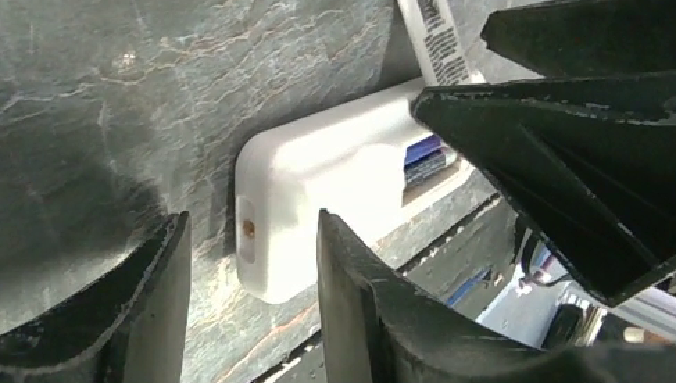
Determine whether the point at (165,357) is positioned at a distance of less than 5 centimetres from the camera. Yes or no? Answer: No
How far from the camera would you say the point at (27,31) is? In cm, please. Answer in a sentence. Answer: The range from the camera to the point at (27,31) is 9.5 centimetres.
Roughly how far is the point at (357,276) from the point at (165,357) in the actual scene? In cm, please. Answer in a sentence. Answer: The point at (357,276) and the point at (165,357) are 3.7 centimetres apart.
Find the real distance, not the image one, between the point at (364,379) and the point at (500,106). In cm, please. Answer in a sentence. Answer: The actual distance between the point at (364,379) and the point at (500,106) is close to 11.0 centimetres.
